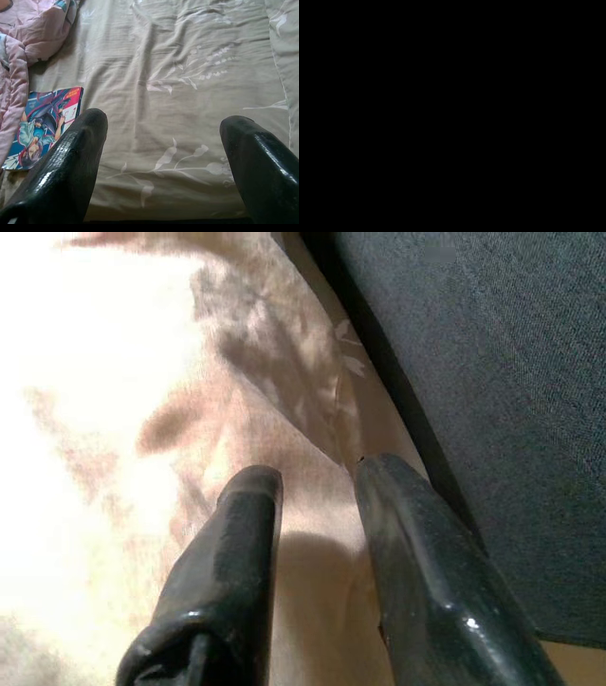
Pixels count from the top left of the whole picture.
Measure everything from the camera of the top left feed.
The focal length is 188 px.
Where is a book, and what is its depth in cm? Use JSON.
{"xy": [44, 119], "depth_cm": 46.3}
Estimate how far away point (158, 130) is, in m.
0.39
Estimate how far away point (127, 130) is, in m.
0.41
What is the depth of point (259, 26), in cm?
47.8
